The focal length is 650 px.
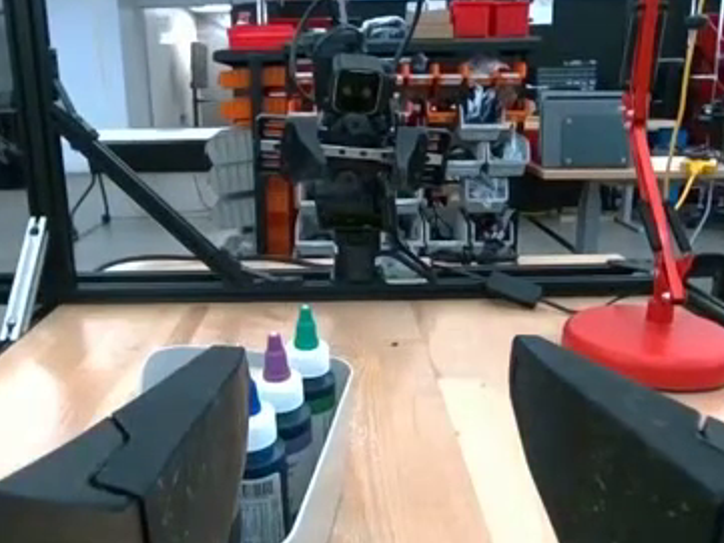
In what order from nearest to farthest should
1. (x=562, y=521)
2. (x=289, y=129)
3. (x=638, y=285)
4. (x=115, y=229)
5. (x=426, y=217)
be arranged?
(x=562, y=521)
(x=289, y=129)
(x=638, y=285)
(x=426, y=217)
(x=115, y=229)

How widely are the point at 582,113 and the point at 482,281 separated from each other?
1.740m

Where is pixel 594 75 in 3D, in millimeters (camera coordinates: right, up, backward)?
(1730, 1473, -4895)

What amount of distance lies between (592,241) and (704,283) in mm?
2087

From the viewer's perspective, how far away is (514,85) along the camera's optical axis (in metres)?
2.313

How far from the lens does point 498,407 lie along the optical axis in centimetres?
51.9

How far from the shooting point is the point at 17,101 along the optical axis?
68.8cm

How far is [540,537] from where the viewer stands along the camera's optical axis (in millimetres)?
371

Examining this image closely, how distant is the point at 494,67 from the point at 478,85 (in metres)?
0.089

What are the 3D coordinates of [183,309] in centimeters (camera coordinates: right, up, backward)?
(-20.8, -4.4, -74.0)

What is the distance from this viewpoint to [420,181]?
61.0 cm

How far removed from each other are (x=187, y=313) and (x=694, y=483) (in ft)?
2.296

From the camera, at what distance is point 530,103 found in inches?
95.23

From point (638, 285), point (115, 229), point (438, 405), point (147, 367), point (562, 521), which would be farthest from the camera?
point (115, 229)

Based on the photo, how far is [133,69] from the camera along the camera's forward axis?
5.059 meters

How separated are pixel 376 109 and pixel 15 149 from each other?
1.856 ft

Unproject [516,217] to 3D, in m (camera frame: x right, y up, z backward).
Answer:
(0.560, 0.200, -2.404)

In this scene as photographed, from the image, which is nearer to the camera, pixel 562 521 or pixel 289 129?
pixel 562 521

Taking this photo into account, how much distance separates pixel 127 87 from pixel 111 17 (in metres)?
0.553

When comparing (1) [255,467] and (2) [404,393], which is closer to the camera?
(1) [255,467]

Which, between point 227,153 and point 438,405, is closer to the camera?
point 438,405

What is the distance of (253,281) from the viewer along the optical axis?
763mm

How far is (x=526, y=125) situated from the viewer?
7.970 ft
